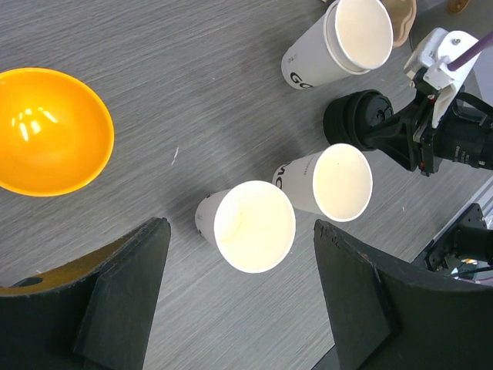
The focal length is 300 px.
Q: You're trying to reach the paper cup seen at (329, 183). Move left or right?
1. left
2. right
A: 2.
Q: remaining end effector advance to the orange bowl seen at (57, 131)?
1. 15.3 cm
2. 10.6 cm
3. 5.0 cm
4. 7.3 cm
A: 1.
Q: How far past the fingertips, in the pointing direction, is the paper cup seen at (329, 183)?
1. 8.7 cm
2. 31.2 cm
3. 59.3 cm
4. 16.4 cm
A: 4.
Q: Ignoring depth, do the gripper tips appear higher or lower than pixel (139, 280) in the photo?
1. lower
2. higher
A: 2.
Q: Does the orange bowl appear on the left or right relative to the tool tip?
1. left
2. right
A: 1.
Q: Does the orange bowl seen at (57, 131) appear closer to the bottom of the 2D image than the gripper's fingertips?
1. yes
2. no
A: 2.
